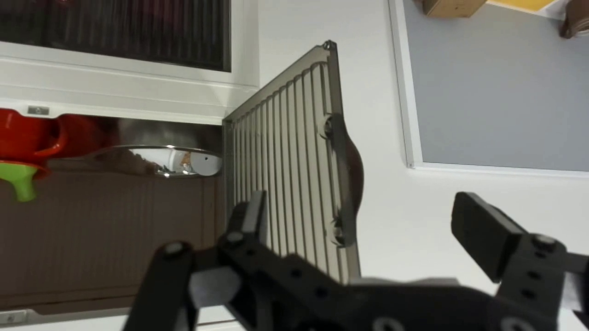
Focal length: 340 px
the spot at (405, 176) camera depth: 74.5 cm
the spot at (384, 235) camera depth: 69.0 cm
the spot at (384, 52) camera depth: 81.4 cm
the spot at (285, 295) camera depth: 8.7 cm
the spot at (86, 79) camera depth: 34.8 cm
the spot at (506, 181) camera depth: 83.9 cm
